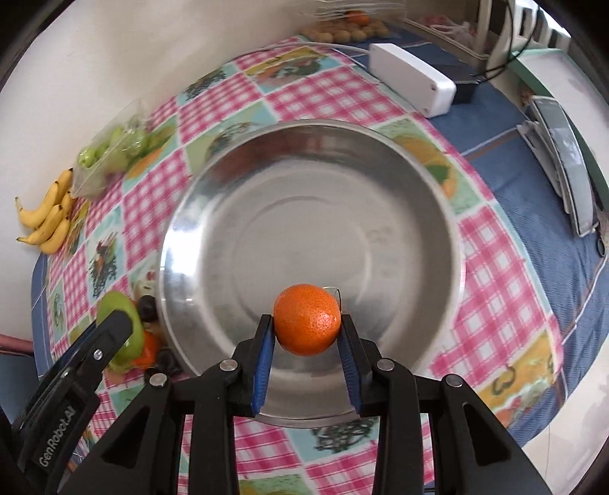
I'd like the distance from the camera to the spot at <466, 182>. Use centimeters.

16.5 centimeters

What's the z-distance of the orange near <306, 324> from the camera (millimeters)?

102 millimeters

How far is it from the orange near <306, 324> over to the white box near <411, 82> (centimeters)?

25.6 centimeters

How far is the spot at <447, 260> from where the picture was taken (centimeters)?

13.0 centimeters

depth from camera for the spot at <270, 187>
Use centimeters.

20.3 centimeters

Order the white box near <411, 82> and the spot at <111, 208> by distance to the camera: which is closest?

the white box near <411, 82>

